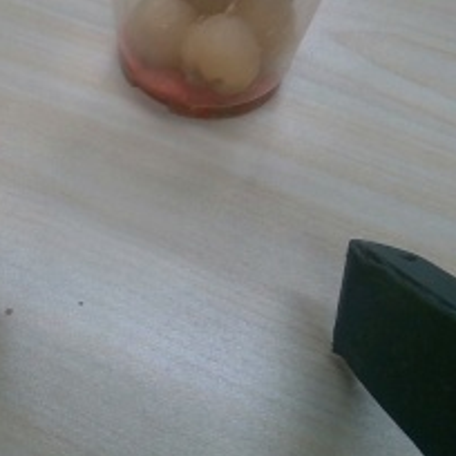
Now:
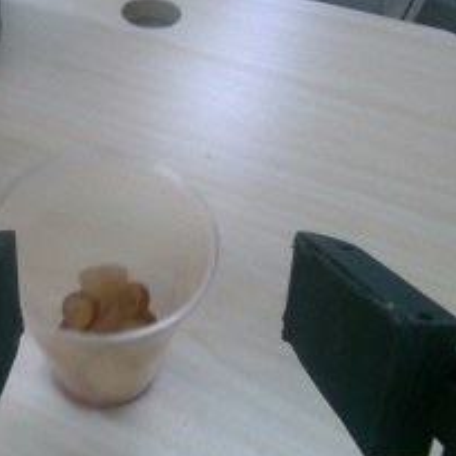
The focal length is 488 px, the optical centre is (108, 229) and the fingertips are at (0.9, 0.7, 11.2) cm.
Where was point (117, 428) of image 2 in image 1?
[230, 146]
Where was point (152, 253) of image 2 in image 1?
out of view
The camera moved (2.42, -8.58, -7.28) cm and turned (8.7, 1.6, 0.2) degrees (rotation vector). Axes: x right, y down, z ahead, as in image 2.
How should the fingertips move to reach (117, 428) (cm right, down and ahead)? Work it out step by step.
Same point in image 1: (230, 146)
Lens distortion: small
Without the rotation = (230, 146) rotated by (-8.7, -1.6, -0.2) degrees = (214, 221)
Parallax in y = 221 - 428 = -207 px
Pixels from centre = 221 - 229 = -8 px
Depth = (focal length * move down - pixels from centre * move ahead) / parallax = (488 * (-8.58) - (-8) * (-7.28)) / (-207) = (-4187.04 - 58.24) / (-207) = -4245.28 / (-207) = 20.5 cm
Right of the camera = (x - centre x) * depth / focal length = (117 - 108) * 20.5 / 488 = 0.4 cm
Down from the camera = (y - centre y) * depth / focal length = (428 - 229) * 20.5 / 488 = 8.4 cm
From the fingertips = (right, down, depth) - fingertips = (0.4, 8.4, 20.5) - (0.9, 0.7, 11.2) = (-0.5, 7.7, 9.3) cm
If I closed now, would that point be between the fingertips? no
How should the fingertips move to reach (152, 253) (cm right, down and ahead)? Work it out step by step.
Same point in image 1: out of view, so can't triangulate
Depth: about 19.7 cm
Right of the camera = (x - centre x) * depth / focal length = (152 - 108) * 19.7 / 488 = 1.8 cm
Down from the camera = (y - centre y) * depth / focal length = (253 - 229) * 19.7 / 488 = 1.0 cm
From the fingertips = (right, down, depth) - fingertips = (1.8, 1.0, 19.7) - (0.9, 0.7, 11.2) = (0.9, 0.3, 8.5) cm
If I closed now, would that point be between the fingertips? no
